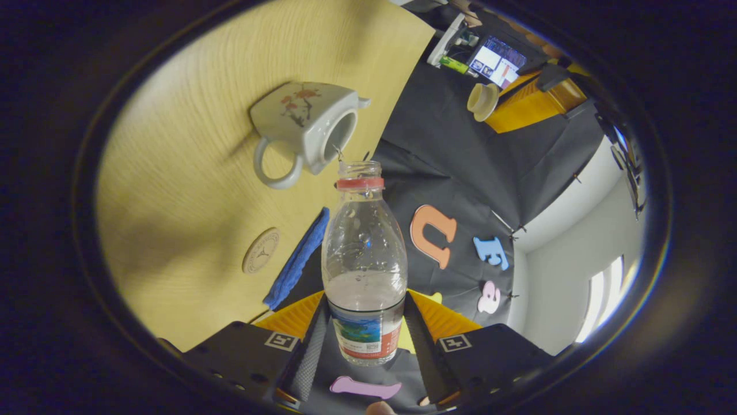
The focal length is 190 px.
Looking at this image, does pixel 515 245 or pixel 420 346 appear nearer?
pixel 420 346

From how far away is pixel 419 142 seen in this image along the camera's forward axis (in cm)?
93.3

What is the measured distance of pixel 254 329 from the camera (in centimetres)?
6.0

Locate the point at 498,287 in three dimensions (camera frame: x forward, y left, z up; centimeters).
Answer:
(84.8, -80.1, -53.5)

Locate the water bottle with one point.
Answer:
(364, 259)

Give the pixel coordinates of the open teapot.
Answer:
[305, 129]

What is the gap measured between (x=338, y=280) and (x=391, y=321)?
51mm

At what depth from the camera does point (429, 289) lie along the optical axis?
2.299 ft

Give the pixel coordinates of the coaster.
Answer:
[261,251]

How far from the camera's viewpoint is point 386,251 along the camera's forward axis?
0.106 metres

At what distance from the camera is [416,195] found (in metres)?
0.897

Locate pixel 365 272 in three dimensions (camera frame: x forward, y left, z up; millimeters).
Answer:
(103, 2, -41)

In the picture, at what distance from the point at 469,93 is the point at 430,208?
0.863m

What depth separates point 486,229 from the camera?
1.025 m

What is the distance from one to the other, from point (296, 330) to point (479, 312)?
106.0 centimetres

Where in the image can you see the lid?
(482, 99)

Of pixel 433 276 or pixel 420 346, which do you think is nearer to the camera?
pixel 420 346

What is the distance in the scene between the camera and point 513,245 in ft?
3.585

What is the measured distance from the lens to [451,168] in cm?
98.8

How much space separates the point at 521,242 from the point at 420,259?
1205 mm

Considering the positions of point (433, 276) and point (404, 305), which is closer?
point (404, 305)
